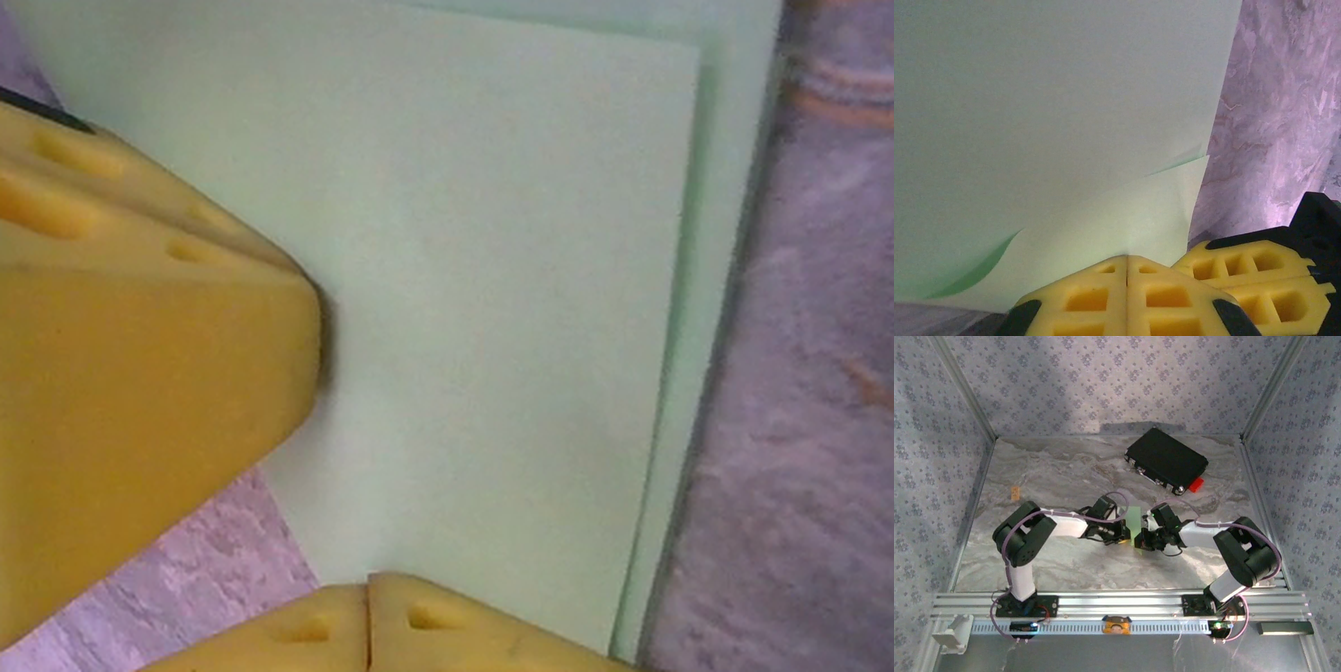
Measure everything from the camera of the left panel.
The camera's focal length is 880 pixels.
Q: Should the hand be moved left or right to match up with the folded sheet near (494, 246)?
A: Right, as far as I can tell.
